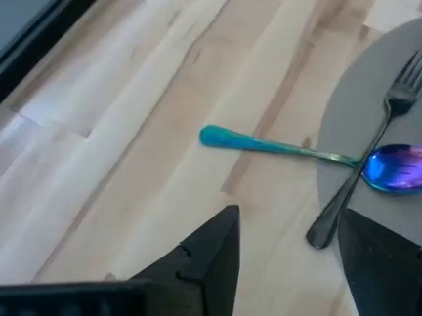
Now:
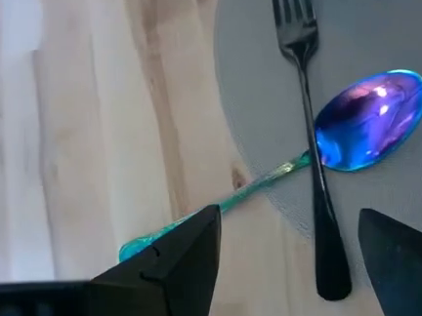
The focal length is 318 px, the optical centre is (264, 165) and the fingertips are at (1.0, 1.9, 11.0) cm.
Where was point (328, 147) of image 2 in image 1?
[374, 165]
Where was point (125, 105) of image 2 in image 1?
[272, 53]
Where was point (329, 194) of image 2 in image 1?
[352, 192]
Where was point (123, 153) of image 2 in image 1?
[250, 76]
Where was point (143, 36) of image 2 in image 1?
[312, 27]
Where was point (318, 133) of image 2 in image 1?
[374, 156]
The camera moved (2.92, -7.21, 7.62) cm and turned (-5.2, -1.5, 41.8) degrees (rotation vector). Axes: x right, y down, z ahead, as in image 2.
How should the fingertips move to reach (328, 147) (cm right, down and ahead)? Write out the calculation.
Same point in image 1: (374, 165)
Lens distortion: small
With the camera's turn undone = (374, 165) rotated by (5.2, 1.5, -41.8) degrees = (345, 60)
Shift in y = 60 - 147 = -87 px
Pixels from centre = 60 - 165 = -105 px
Depth = (focal length * move down - pixels from centre * move ahead) / shift = (318 * (-7.21) - (-105) * 7.62) / (-87) = (-2292.78 - (-800.1)) / (-87) = -1492.68 / (-87) = 17.2 cm
Right of the camera = (x - centre x) * depth / focal length = (328 - 264) * 17.2 / 318 = 3.5 cm
Down from the camera = (y - centre y) * depth / focal length = (147 - 165) * 17.2 / 318 = -1.0 cm
Offset = (right, down, depth) - fingertips = (3.5, -1.0, 17.2) - (1.0, 1.9, 11.0) = (2.5, -2.9, 6.2) cm
Between the fingers? no
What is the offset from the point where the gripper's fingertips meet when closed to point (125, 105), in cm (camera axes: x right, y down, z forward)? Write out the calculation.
Same point in image 1: (272, 53)
Lens distortion: small
With the camera's turn undone = (272, 53) rotated by (5.2, 1.5, -41.8) degrees = (191, 44)
Shift in x = 191 - 125 = 66 px
Pixels from centre = 191 - 264 = -73 px
Depth = (focal length * move right - pixels from centre * move ahead) / shift = (318 * 2.92 - (-73) * 7.62) / 66 = (928.56 - (-556.26)) / 66 = 1484.82 / 66 = 22.5 cm
Right of the camera = (x - centre x) * depth / focal length = (125 - 264) * 22.5 / 318 = -9.8 cm
Down from the camera = (y - centre y) * depth / focal length = (105 - 165) * 22.5 / 318 = -4.2 cm
Offset = (right, down, depth) - fingertips = (-9.8, -4.2, 22.5) - (1.0, 1.9, 11.0) = (-10.8, -6.1, 11.5) cm
Between the fingers? no
